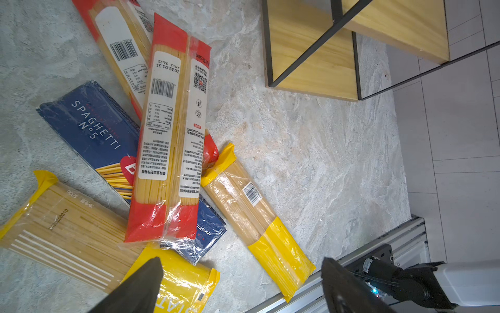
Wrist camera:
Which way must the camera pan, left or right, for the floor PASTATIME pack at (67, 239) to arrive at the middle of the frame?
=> Left.
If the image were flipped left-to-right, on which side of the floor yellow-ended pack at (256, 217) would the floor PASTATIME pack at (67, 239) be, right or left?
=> Right.
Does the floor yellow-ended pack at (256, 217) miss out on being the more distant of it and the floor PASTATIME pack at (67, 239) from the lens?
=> No.
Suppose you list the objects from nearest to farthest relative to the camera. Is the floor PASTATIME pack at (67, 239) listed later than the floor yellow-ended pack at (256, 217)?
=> No.
